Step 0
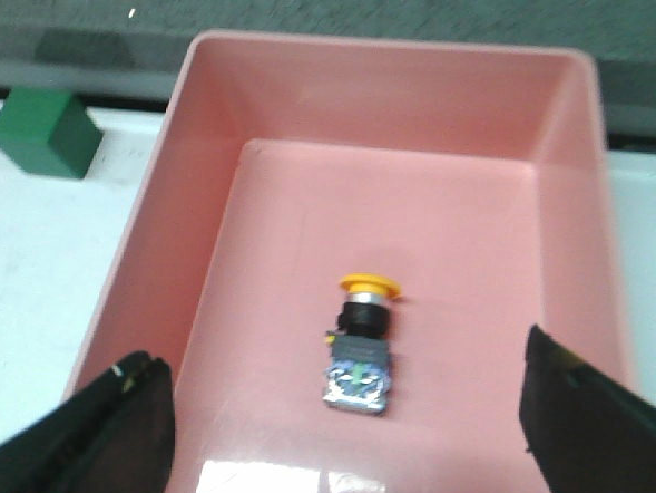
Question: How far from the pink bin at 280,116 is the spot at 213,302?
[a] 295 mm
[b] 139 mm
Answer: [b] 139 mm

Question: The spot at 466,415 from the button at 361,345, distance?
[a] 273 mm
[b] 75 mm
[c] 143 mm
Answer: [b] 75 mm

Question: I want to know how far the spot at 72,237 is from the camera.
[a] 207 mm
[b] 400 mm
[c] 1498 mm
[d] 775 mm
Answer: [b] 400 mm

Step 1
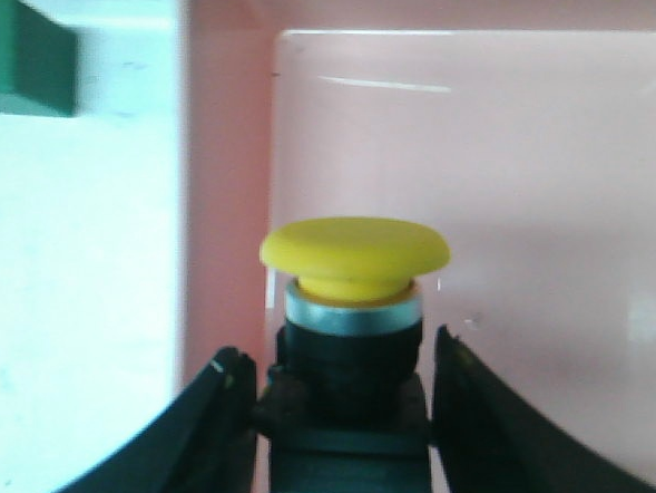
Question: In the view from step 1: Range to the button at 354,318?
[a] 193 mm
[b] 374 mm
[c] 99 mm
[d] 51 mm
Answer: [c] 99 mm

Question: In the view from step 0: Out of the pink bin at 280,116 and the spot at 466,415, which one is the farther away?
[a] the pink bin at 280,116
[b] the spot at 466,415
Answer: [a] the pink bin at 280,116

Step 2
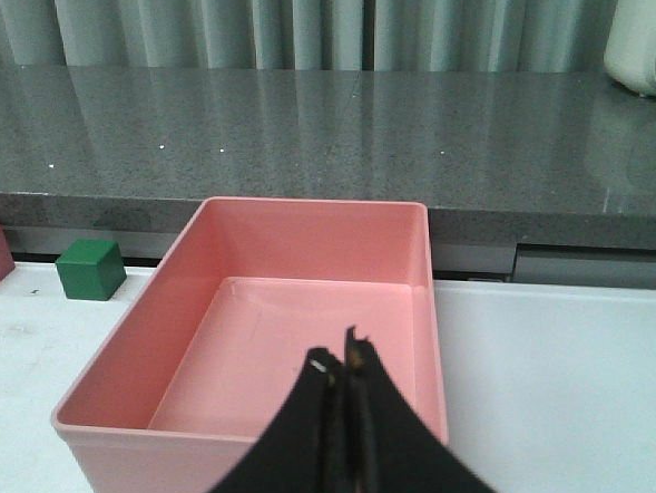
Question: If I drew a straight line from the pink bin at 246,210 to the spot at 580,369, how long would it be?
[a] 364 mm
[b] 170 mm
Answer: [a] 364 mm

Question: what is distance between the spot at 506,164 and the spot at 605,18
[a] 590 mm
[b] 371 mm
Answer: [a] 590 mm

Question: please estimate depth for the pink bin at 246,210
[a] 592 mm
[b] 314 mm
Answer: [a] 592 mm

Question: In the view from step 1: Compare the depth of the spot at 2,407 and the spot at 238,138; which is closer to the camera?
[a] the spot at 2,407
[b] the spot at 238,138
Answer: [b] the spot at 238,138

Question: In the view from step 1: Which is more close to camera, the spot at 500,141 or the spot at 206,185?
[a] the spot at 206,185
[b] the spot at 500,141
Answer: [a] the spot at 206,185

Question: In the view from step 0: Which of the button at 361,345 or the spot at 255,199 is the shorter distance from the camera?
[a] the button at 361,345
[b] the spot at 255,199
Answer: [a] the button at 361,345

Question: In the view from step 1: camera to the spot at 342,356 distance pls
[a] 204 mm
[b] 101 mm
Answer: [b] 101 mm

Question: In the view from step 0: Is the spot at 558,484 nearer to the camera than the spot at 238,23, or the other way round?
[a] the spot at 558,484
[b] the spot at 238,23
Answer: [a] the spot at 558,484

